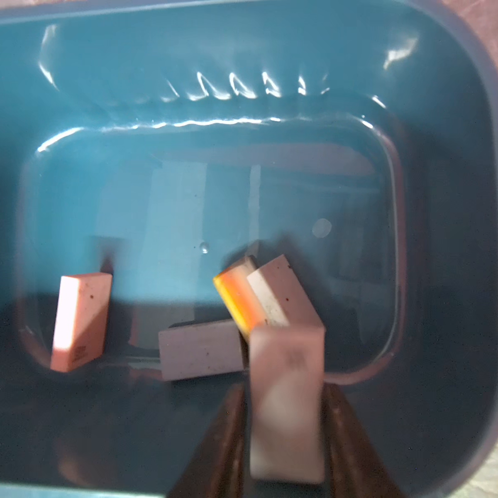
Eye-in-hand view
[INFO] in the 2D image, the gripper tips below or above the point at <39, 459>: above
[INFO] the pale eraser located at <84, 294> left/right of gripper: left
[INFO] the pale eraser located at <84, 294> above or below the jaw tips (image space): above
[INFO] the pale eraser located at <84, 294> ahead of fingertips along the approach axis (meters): 0.053
